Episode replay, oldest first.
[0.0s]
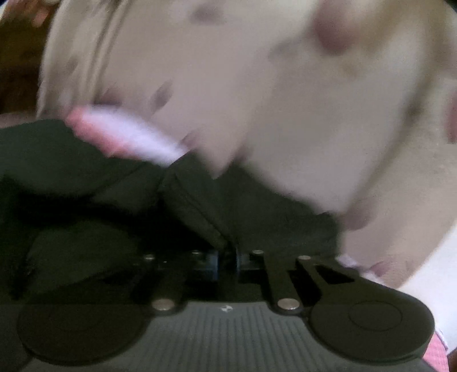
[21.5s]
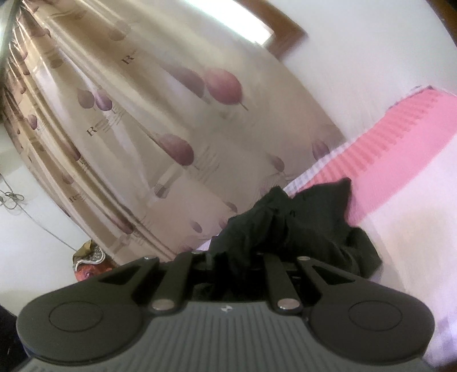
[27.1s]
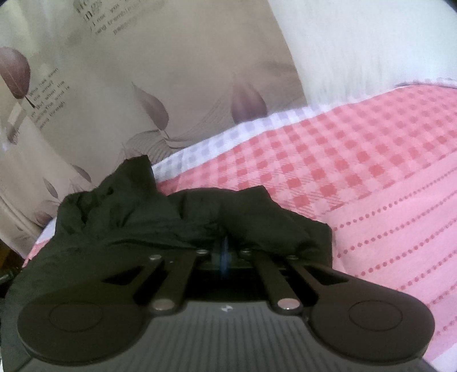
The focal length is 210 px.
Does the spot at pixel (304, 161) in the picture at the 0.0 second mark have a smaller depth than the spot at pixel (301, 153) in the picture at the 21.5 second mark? yes
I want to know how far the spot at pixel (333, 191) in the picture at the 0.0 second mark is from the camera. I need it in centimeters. 38.6 centimetres
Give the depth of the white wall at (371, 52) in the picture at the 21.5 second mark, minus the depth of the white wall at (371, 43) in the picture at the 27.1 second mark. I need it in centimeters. 20.5 centimetres
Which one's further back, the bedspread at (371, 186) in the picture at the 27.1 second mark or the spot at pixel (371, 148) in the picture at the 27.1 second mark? the spot at pixel (371, 148) in the picture at the 27.1 second mark
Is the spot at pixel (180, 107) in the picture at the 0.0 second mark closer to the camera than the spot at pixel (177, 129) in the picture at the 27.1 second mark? no
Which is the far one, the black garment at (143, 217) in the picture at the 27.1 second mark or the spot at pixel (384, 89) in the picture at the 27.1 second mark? the spot at pixel (384, 89) in the picture at the 27.1 second mark
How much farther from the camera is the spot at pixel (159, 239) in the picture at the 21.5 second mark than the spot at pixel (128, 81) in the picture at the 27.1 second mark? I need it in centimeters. 72.5 centimetres
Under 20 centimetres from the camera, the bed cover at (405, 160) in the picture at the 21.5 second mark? no
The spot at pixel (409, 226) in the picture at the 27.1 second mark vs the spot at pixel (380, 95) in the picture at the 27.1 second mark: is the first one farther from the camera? no
